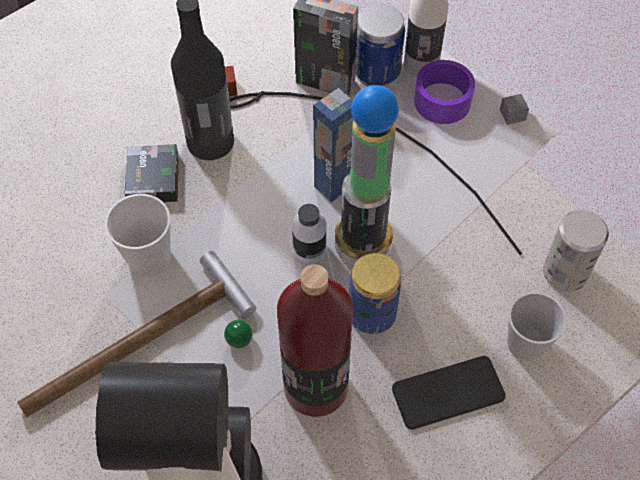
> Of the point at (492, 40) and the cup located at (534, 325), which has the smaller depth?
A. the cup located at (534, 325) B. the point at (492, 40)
A. the cup located at (534, 325)
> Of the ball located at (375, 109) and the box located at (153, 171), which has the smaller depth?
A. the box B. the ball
B. the ball
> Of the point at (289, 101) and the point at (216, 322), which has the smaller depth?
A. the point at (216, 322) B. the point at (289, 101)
A. the point at (216, 322)
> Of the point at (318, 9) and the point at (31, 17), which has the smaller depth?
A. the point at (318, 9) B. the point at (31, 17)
A. the point at (318, 9)
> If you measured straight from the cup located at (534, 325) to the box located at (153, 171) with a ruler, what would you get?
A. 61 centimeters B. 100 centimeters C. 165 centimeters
A. 61 centimeters
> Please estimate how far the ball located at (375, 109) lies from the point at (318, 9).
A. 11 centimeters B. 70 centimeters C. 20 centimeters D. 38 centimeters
D. 38 centimeters
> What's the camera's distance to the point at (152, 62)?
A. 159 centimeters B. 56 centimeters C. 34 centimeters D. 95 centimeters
A. 159 centimeters
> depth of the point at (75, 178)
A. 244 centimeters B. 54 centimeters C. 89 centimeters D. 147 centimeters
D. 147 centimeters
